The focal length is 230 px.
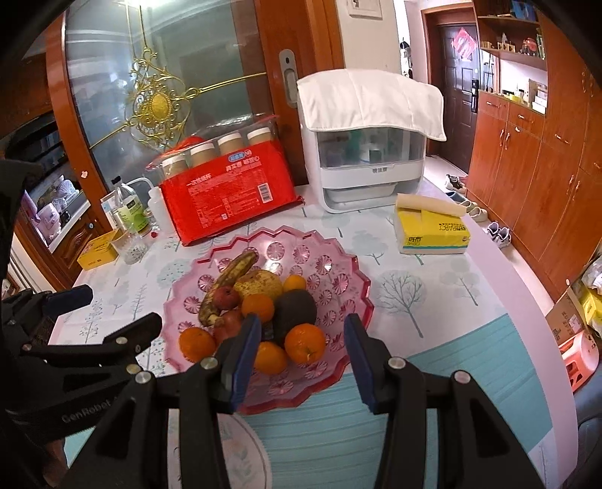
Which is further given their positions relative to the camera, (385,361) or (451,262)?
(451,262)

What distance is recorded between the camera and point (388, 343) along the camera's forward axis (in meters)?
0.275

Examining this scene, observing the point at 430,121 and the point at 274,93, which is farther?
the point at 274,93

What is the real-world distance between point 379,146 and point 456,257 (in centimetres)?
26.1

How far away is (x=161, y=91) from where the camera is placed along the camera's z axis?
1.313ft

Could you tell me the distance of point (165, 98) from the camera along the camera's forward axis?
1.366ft

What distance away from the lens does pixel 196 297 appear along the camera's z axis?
318 millimetres

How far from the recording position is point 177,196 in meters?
0.420

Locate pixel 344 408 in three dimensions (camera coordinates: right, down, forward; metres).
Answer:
(0.049, 0.175, 0.225)

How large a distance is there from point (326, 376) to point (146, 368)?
29.2 centimetres

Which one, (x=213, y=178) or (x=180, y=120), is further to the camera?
(x=180, y=120)

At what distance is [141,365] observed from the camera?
0.924ft

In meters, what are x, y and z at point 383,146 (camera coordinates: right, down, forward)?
(0.163, -0.222, 0.397)

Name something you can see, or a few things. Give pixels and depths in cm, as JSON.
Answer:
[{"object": "red package", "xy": [225, 199], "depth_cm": 45.6}, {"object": "yellow tissue pack", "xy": [432, 229], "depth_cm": 34.5}, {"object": "pink fruit bowl", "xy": [349, 271], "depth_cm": 29.9}]

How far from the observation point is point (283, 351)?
24.3 centimetres

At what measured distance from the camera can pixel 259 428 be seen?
0.710 feet

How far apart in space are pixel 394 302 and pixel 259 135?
1.403ft

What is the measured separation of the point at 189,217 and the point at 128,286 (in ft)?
0.733
